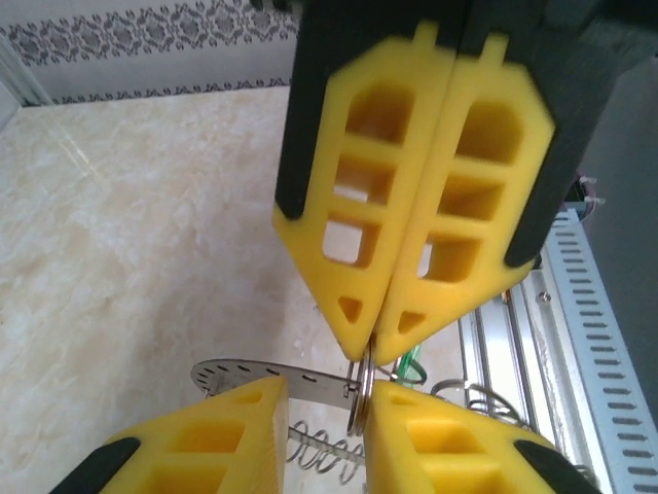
- The surface at (525, 19) or the surface at (521, 298): which one is nearer the camera?
- The surface at (525, 19).
- What's the depth of the surface at (198, 151) in this frame? A rough figure will do.
- 56 centimeters.
- Which has more distance from the camera: the surface at (106, 296) or the surface at (509, 59)?
- The surface at (106, 296).
- What is the depth value of the surface at (422, 406)? A rough figure will do.
- 8 centimeters.
- Roughly how far is the surface at (509, 59) from the surface at (198, 151) in the actual scene? A rough figure will do.
- 55 centimeters.
